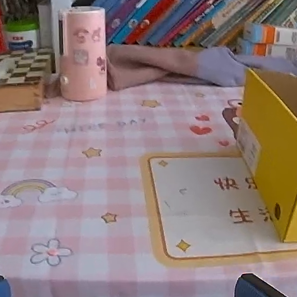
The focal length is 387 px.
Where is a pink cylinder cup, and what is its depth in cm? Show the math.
Position in the image: (82, 61)
Opposite edges: (60, 55), (106, 54)
Apparent span = sqrt((106 - 60)^2 + (55 - 54)^2) = 46 px
Actual span: about 8.0 cm
Depth = focal length * actual span / apparent span = 387 * 8.0 / 46 = 67.3 cm
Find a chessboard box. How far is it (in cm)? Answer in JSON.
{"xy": [12, 83], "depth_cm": 62.7}
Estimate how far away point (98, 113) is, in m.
0.629
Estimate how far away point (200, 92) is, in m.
0.722
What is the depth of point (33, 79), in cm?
63.8
